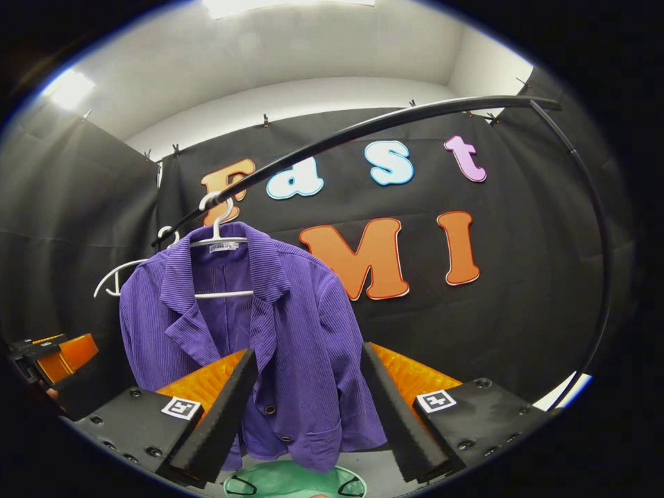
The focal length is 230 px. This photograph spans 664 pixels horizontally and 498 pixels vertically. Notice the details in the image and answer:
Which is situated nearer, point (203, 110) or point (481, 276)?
point (481, 276)

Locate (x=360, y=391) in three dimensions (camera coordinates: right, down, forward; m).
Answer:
(0.057, 0.268, 0.296)

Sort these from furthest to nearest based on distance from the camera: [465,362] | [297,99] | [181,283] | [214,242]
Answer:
[297,99]
[465,362]
[214,242]
[181,283]

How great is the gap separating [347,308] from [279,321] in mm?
115

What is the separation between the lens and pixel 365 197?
33.19 inches

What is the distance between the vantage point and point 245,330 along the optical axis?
1.076ft

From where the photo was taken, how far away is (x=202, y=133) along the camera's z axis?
1.393 meters

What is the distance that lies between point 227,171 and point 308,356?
3.251ft

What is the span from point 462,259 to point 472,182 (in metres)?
0.405

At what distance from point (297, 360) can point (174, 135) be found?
2.277 m

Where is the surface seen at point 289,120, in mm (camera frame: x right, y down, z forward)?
(-196, -771, 962)

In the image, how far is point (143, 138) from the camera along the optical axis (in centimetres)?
148.1

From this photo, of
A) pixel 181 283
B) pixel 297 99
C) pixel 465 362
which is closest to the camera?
pixel 181 283

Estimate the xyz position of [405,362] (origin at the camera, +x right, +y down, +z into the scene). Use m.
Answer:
(0.046, 0.075, 0.110)

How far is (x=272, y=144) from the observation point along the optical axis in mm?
931

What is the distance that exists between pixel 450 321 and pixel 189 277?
0.873 m

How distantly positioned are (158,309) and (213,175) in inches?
35.34

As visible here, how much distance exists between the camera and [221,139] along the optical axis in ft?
3.224

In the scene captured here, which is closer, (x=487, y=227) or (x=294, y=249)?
(x=294, y=249)

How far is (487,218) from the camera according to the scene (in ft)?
2.595

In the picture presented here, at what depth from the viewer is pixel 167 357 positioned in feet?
0.827

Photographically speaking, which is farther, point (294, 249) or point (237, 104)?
point (237, 104)

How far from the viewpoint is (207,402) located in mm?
64
